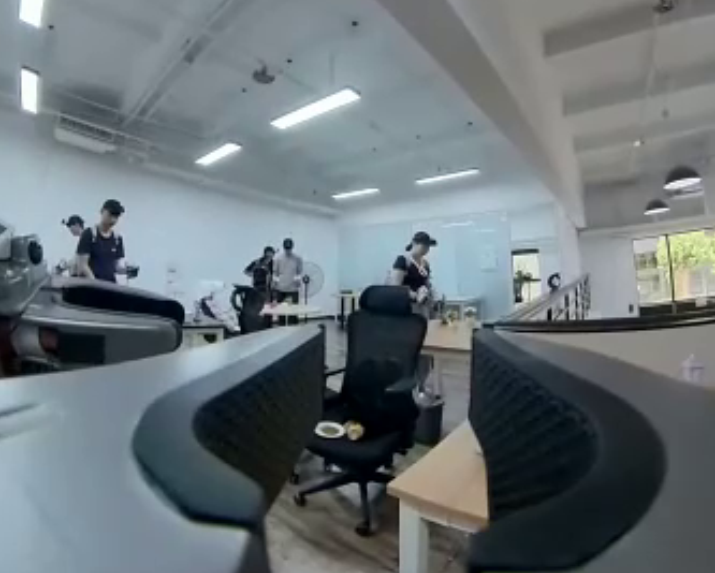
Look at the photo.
Work out how far point x=692, y=234 is from the camera's viewpoint. Give it in feet. Leave out the unit. 14.9
Which is the far one, point x=278, y=138 or point x=340, y=35? point x=278, y=138
Which is the far one, point x=432, y=67 or point x=89, y=185? point x=89, y=185
Find the depth of point x=207, y=97. Give it in feet. Leave out the unit. 13.4
I'm wondering how far point x=432, y=67 is from point x=278, y=138. Give it in feet. Leave out the unit. 11.2
Is point x=464, y=187 nearer than 8 ft to the camera or not? Reply YES or NO. NO
What is the direct line distance between point x=340, y=35 and point x=89, y=185? Give it in feet. Leave out the unit. 15.8
Estimate how far point x=207, y=97 lies from point x=692, y=234 in the physical scene. Give it in feet. Leave out the unit. 29.9
